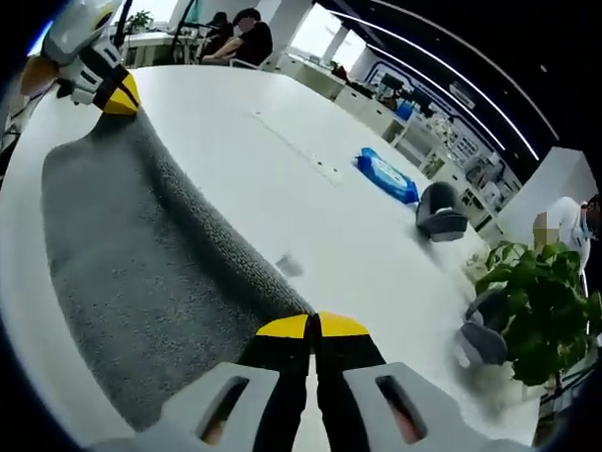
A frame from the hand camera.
Q1. What's the distance from my viewpoint to the spot at (x=222, y=130)? Measure in centimetres. Roughly is fine. Reply in plain English.
A1. The camera is separated from the spot at (x=222, y=130) by 32 centimeters.

Q2. What distance separates the spot at (x=420, y=77) from the camera? Measure in centimetres. Roughly is fine. Reply in plain English.
A2. In camera coordinates, the spot at (x=420, y=77) has a depth of 412 centimeters.

Q3. i need the depth for the spot at (x=454, y=165)
Measure in centimetres. Roughly is fine. Reply in plain English.
A3. From the lens, the spot at (x=454, y=165) is about 193 centimeters away.

Q4. Please give distance of the spot at (x=454, y=165) from the spot at (x=210, y=116). Measure in centimetres. Roughly is fine. Reply in plain English.
A4. Taking depth into account, the spot at (x=454, y=165) and the spot at (x=210, y=116) are 261 centimeters apart.

Q5. Quick one: depth of the spot at (x=210, y=116)? Measure in centimetres. Roughly is fine. Reply in plain English.
A5. The spot at (x=210, y=116) is at a depth of 33 centimeters.

Q6. Depth of the spot at (x=326, y=61) from the viewer? Measure in centimetres. Roughly is fine. Reply in plain English.
A6. As far as I can tell, the spot at (x=326, y=61) is 443 centimeters from the camera.

Q7. Under 29 centimeters from the camera, the spot at (x=212, y=340)? Reply YES or NO.
A7. YES

Q8. What's the camera's distance to the spot at (x=383, y=166)? Measure in centimetres. Roughly is fine. Reply in plain English.
A8. The spot at (x=383, y=166) sits 46 centimeters from the camera.

